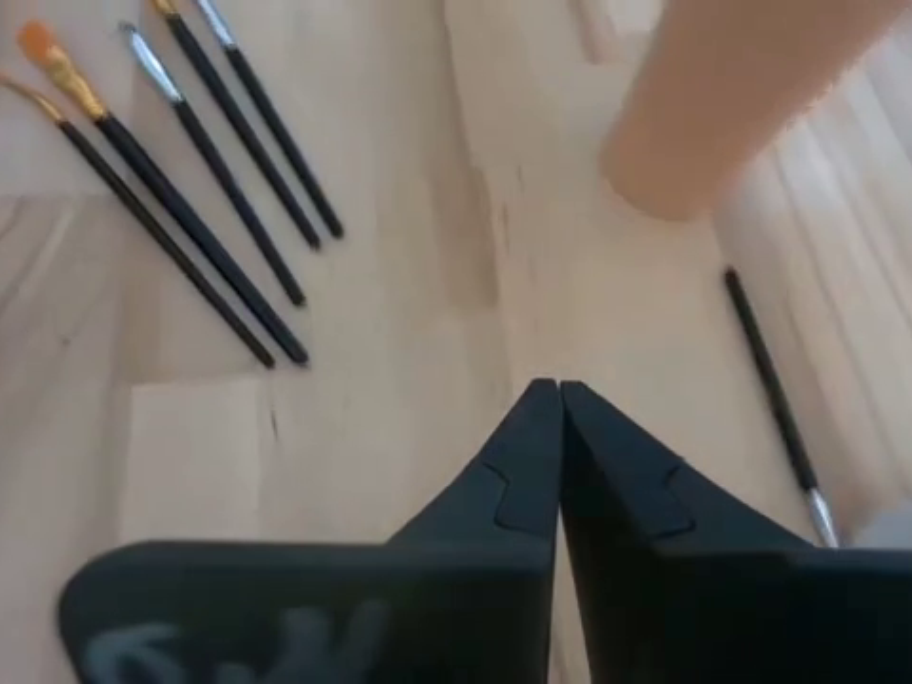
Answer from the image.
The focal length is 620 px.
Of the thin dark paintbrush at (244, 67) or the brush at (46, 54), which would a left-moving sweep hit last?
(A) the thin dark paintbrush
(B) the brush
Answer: (B) the brush
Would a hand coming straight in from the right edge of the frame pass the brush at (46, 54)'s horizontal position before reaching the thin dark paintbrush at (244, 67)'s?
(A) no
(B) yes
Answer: (A) no
